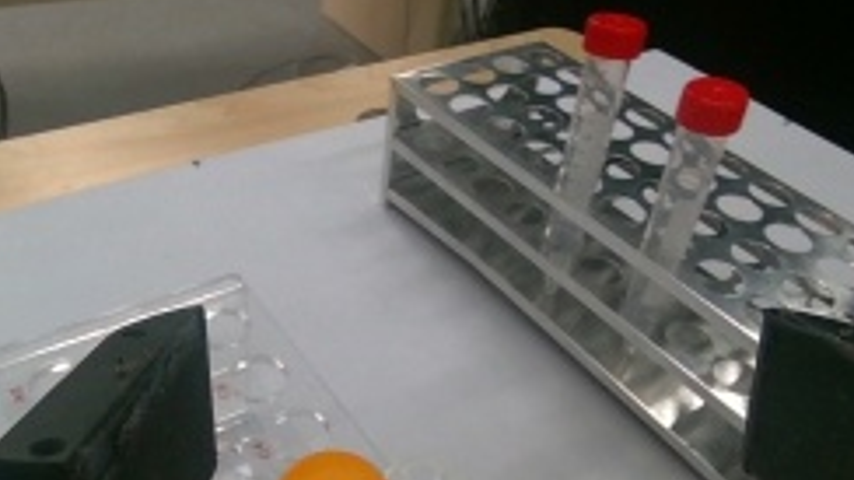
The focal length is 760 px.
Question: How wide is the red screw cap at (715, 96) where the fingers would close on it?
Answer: Approximately 1.9 centimeters.

